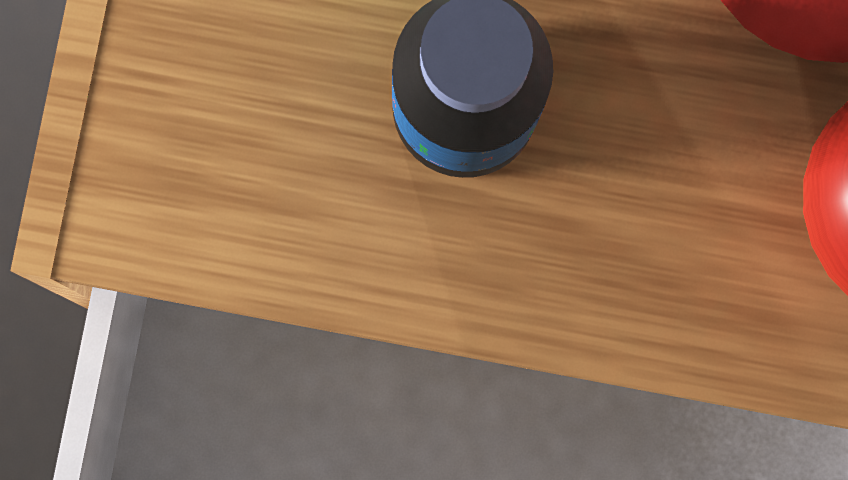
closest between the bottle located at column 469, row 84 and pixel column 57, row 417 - the bottle located at column 469, row 84
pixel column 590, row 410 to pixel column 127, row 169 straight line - 8.0 inches
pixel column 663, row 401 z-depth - 30.4 inches
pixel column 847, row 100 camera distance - 26.4 inches
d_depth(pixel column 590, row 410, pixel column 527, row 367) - 4.2 inches
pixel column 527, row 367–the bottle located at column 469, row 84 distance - 4.8 inches
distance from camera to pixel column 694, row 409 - 30.4 inches
